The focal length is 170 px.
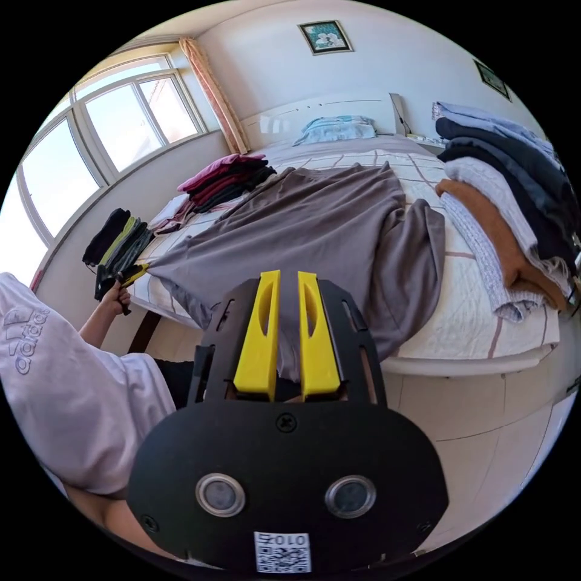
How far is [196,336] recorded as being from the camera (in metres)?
1.127

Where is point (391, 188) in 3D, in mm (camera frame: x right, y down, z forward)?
(301, -316, 391)

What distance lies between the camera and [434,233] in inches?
9.38

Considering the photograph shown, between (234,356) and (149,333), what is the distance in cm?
179.4

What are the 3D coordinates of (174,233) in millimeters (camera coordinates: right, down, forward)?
(-586, -315, 713)

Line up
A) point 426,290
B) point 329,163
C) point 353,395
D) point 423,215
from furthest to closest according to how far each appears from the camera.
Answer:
point 329,163 → point 423,215 → point 426,290 → point 353,395

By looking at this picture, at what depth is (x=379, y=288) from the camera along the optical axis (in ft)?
0.774

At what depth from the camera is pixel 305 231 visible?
1.176ft

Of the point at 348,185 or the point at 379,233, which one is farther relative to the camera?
the point at 348,185

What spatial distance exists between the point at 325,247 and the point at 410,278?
16.3 centimetres

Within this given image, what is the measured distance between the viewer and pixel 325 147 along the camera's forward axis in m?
1.009

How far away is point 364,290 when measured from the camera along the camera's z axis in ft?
0.801

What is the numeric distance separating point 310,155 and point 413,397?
1.522 meters

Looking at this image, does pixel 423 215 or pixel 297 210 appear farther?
pixel 297 210

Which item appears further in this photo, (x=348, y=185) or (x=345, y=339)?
(x=348, y=185)

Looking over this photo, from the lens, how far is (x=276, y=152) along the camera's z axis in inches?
52.85

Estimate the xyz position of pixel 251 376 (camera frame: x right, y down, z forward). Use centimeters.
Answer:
(-1.5, 3.2, 6.1)

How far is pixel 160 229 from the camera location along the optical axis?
76.1 cm

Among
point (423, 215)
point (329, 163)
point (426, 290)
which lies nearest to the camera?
point (426, 290)

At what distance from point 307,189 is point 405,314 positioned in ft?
1.531

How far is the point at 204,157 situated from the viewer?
1.424 meters

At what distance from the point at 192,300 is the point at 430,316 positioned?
0.499 metres

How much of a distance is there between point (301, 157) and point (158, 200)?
1291 millimetres
